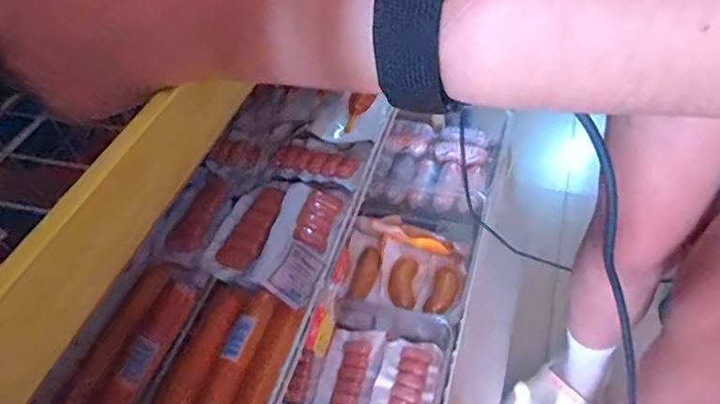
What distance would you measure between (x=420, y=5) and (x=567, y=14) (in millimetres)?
43

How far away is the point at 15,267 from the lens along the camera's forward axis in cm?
16.2

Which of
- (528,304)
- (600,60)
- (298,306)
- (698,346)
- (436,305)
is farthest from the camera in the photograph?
(528,304)

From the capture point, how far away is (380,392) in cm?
58.8

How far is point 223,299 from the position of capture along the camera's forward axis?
465 mm

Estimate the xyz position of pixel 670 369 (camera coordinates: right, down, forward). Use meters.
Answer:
(0.324, 0.175, 0.562)

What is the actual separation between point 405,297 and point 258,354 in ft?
1.10

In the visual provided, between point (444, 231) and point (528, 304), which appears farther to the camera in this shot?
point (528, 304)

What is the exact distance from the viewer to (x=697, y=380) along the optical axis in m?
0.56

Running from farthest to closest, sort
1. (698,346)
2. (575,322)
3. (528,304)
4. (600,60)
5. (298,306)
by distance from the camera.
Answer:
(528,304) > (575,322) > (698,346) > (298,306) > (600,60)

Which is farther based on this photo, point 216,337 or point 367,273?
point 367,273

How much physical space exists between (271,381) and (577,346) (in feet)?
2.13

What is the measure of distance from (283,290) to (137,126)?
0.893 feet

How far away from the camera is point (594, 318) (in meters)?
0.74

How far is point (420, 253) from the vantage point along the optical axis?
0.77m

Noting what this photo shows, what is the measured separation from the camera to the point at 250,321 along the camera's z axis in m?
0.44

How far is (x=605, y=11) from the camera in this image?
152 mm

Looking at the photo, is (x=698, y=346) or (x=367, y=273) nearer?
(x=698, y=346)

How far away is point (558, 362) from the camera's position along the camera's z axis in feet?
3.17

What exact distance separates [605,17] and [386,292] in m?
0.60

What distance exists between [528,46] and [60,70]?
17.5 cm

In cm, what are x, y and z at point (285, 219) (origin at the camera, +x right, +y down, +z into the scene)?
(-6.9, 1.7, 50.1)

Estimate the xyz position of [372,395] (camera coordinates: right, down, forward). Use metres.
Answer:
(0.013, 0.213, 0.596)
